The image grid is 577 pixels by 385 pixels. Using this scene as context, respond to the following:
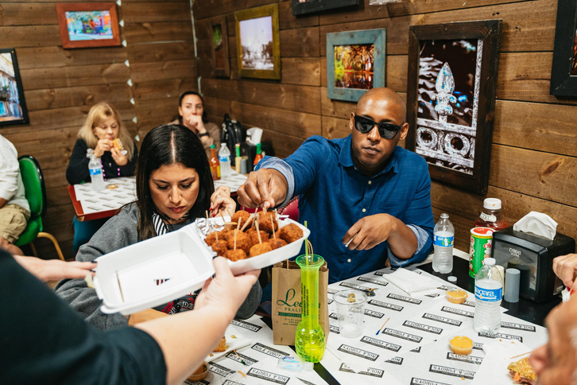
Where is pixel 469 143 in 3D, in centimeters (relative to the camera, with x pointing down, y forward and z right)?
(-25, 230, 91)

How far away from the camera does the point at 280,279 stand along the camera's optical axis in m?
1.43

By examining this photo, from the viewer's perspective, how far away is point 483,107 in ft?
7.15

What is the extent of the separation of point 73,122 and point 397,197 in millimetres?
3981

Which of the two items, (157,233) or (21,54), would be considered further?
(21,54)

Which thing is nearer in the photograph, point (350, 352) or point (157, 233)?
point (350, 352)

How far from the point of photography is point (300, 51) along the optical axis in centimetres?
361

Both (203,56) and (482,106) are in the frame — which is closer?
(482,106)

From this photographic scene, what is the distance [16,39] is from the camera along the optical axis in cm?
450

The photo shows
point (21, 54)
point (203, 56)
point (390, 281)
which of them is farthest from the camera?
point (203, 56)

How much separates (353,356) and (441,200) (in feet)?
4.55

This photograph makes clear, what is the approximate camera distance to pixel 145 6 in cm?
507

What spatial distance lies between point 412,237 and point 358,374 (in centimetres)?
81

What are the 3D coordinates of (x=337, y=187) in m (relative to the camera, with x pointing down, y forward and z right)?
(-0.03, 2.29, 0.25)

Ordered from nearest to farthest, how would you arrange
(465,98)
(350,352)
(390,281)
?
(350,352), (390,281), (465,98)

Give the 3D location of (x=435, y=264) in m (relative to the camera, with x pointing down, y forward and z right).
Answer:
(0.33, 2.08, 0.67)

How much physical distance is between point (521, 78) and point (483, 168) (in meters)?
0.45

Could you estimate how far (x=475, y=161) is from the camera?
2273mm

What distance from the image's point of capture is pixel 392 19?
2.66 m

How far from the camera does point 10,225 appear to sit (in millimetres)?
3526

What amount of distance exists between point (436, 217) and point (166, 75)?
3.91 m

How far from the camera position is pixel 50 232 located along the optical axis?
4.90 metres

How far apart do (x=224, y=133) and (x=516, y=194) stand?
3004mm
